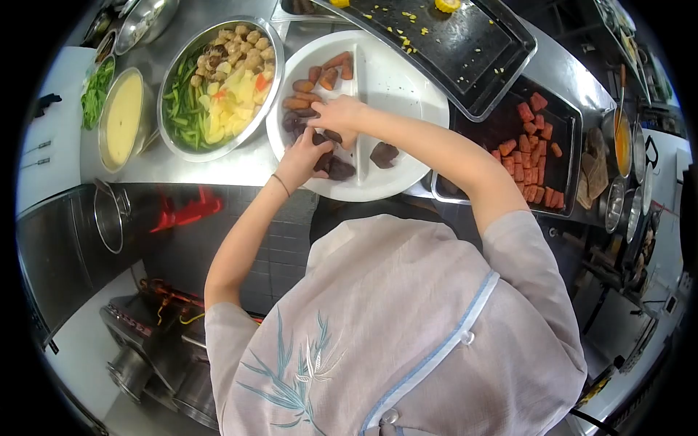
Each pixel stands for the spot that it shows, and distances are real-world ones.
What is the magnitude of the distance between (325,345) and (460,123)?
0.534 m

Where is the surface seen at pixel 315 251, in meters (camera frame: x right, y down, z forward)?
(-0.069, 0.053, 0.356)

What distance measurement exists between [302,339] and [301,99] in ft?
1.406

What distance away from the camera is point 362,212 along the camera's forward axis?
43.4cm

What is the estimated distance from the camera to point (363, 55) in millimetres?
414

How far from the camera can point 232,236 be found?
0.314 meters

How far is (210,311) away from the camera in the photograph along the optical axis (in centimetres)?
24.8

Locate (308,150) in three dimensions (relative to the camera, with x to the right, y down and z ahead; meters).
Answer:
(-0.086, -0.119, 0.377)

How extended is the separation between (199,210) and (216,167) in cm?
98.0

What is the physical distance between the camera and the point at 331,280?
255mm

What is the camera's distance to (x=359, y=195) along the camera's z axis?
0.465 metres

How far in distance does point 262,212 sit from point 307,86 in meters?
0.284

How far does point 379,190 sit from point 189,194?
129.1cm

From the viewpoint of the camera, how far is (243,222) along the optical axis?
0.325m

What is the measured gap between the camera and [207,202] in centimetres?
122.6

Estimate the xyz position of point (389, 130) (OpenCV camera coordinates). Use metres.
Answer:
(0.048, -0.132, 0.319)

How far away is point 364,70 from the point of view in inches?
16.89
